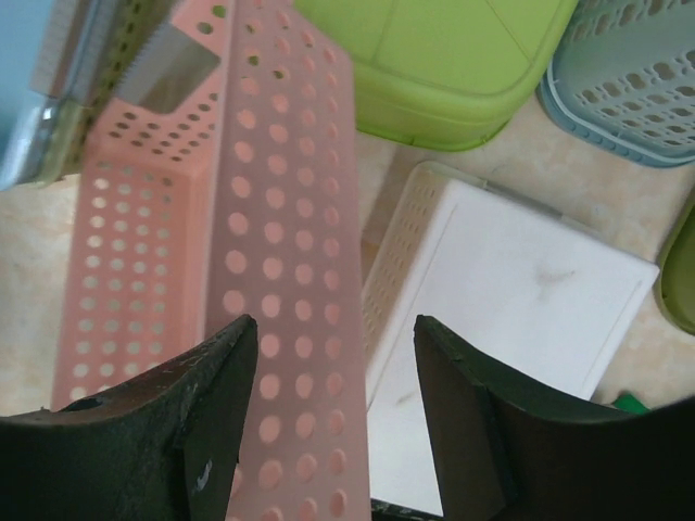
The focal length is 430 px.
The forward distance from the fingertips along the approach axis to the pink container near 258,233 is 3.4 centimetres.
To be in line with the pink container near 258,233, the fingertips should slide 3.0 centimetres to the left.
